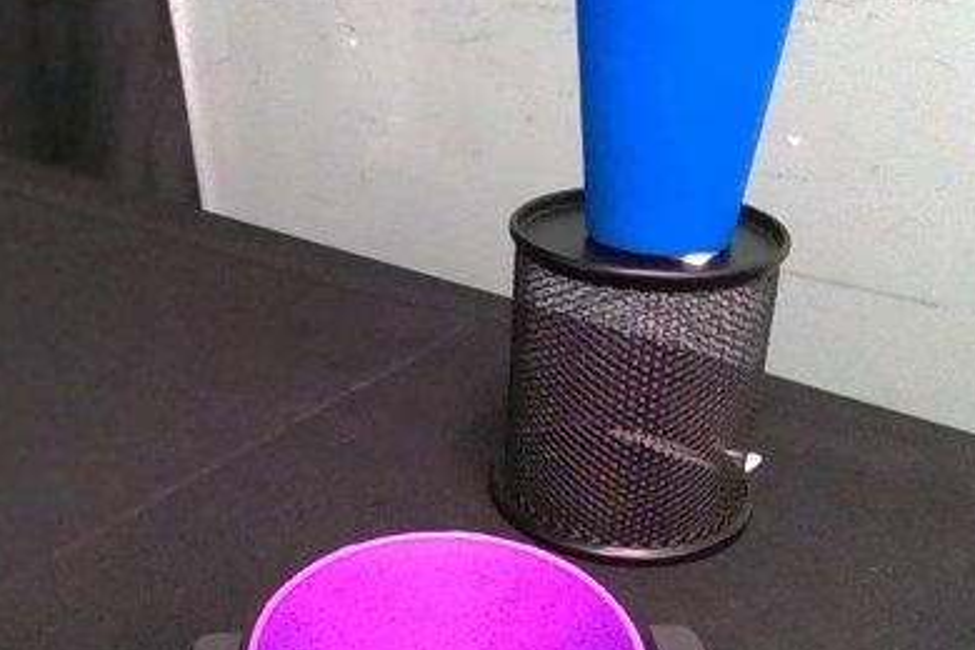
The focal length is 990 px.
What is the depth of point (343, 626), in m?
0.184
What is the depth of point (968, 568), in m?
0.307
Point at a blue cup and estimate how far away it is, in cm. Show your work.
Pixel: (683, 31)
Edge pixels: (581, 103), (766, 103)
Apparent size = 766 - 581 = 185 px
True size: about 5.0 cm
Depth = focal length * true size / apparent size = 990 * 5.0 / 185 = 26.8 cm
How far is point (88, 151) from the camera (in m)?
1.000
